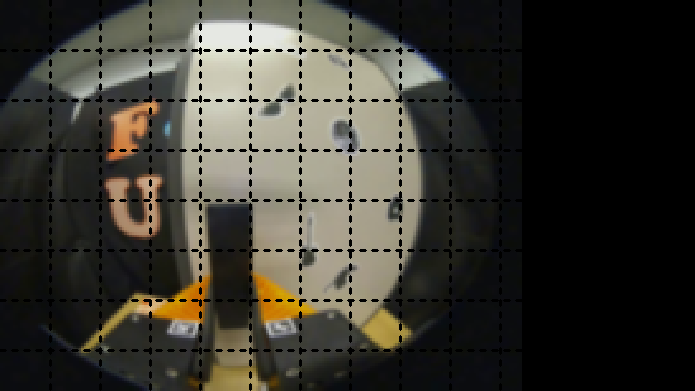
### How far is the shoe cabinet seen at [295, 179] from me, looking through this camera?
152 millimetres

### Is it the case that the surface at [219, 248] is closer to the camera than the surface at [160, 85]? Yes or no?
yes

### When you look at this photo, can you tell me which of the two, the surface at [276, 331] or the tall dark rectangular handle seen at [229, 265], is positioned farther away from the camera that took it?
the tall dark rectangular handle seen at [229, 265]

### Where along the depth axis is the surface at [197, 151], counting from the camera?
133 millimetres

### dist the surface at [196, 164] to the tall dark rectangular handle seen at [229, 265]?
94 millimetres

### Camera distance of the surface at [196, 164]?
133 millimetres

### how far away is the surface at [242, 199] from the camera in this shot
143 millimetres

